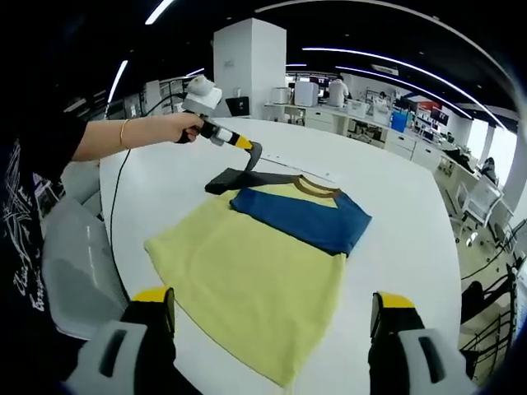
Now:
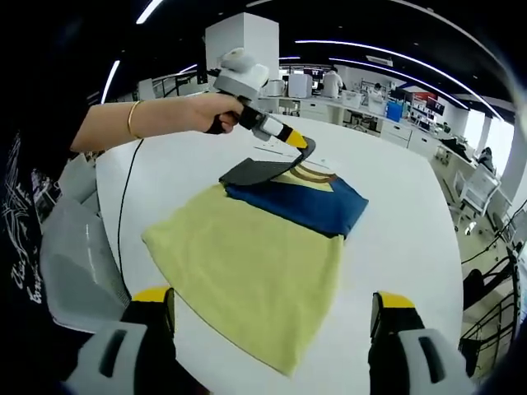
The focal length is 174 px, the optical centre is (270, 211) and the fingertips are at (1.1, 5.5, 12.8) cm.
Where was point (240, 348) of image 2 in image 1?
[239, 359]
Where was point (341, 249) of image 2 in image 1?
[343, 268]
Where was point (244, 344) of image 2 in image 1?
[242, 355]
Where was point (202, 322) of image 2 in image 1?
[202, 332]
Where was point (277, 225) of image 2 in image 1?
[280, 241]
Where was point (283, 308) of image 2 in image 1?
[283, 323]
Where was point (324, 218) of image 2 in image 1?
[327, 235]
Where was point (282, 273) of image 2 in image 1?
[283, 290]
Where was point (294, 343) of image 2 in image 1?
[292, 356]
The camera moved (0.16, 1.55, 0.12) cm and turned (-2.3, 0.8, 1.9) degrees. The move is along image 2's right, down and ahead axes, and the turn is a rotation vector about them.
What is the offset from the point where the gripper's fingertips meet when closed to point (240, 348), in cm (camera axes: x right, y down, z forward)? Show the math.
In image 1: (239, 359)
Lens distortion: too large to triangulate
Depth ≈ 16.6 cm
Right of the camera ≈ -3.8 cm
Down from the camera ≈ 17.3 cm
From the fingertips = (right, down, depth) − fingertips = (-3.8, 17.3, 16.6) − (1.1, 5.5, 12.8) = (-4.9, 11.8, 3.8) cm
Is that point where the fingertips would close? no
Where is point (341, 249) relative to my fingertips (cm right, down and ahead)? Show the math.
In image 1: (343, 268)
Lens distortion: small
With the camera's turn undone = (343, 268) rotated by (2.3, -0.8, -1.9) degrees = (341, 258)
Disparity in y = 258 − 249 = 9 px, too small to triangulate
Depth ≈ 26.5 cm
Right of the camera ≈ 11.6 cm
Down from the camera ≈ 6.4 cm
From the fingertips = (right, down, depth) − fingertips = (11.6, 6.4, 26.5) − (1.1, 5.5, 12.8) = (10.5, 0.9, 13.7) cm
Is that point where the fingertips would close? no
